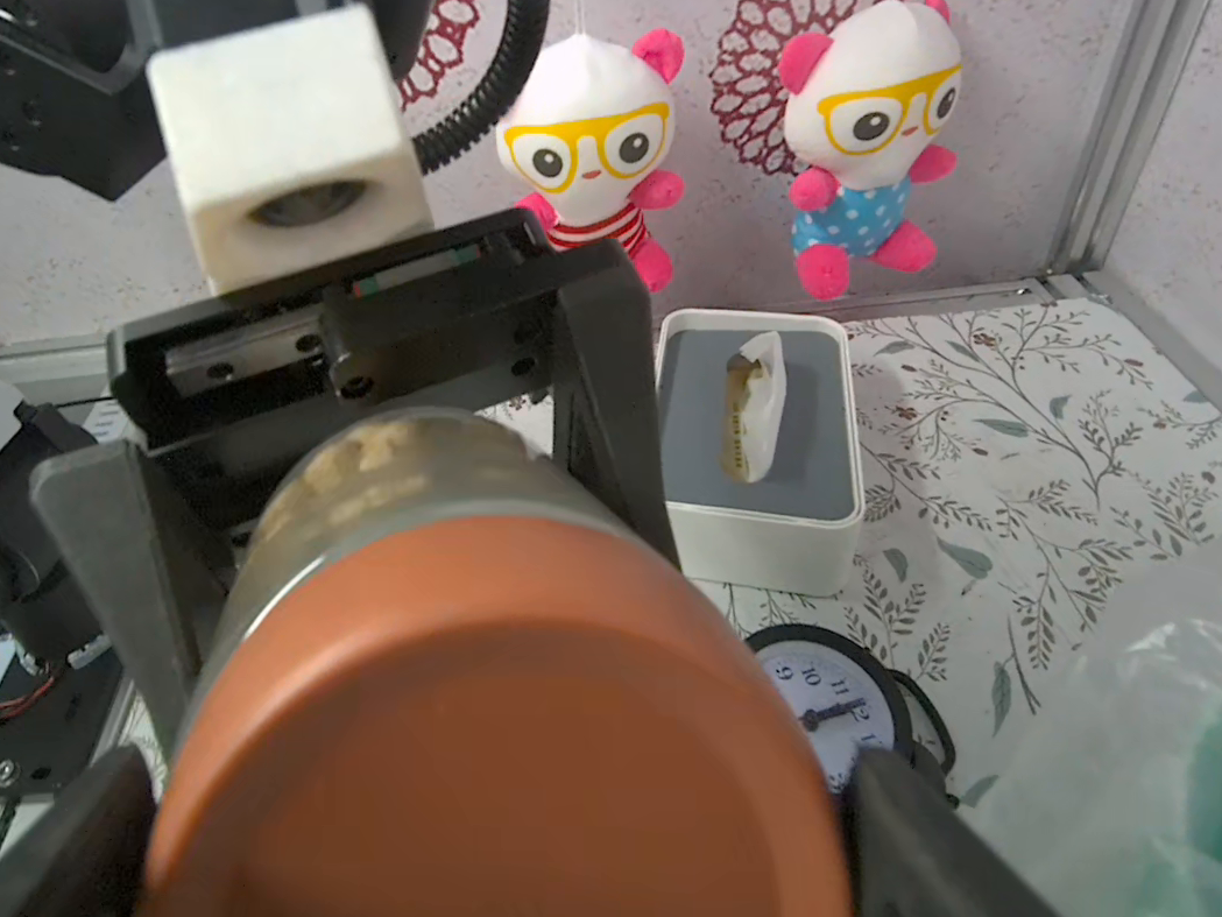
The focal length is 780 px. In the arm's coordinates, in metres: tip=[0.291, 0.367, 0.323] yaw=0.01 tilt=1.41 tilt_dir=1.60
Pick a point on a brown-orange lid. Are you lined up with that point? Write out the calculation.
Brown-orange lid: pixel (481, 796)
Where the gripper would land, going straight down: (505, 800)
Gap right in the picture: about -0.001 m
Gap up in the picture: about -0.008 m
Picture right, in the arm's axes = (cos(yaw), sin(yaw)) = (cos(0.01), sin(0.01)) = (1.000, 0.010)
Picture up, in the arm's axes = (-sin(yaw), cos(yaw)) = (-0.010, 1.000)
Move = gap right * picture right + gap up * picture up = -0.001 * (1.000, 0.010) + (-0.008) * (-0.010, 1.000) = (-0.001, -0.008) m
Target = tip + move = (0.291, 0.367) + (-0.001, -0.008) = (0.290, 0.359) m
Length of the move = sqrt((-0.001)^2 + (-0.008)^2) = 0.008 m
Lined up (within 0.02 m)? 0.008 < 0.02, so yes
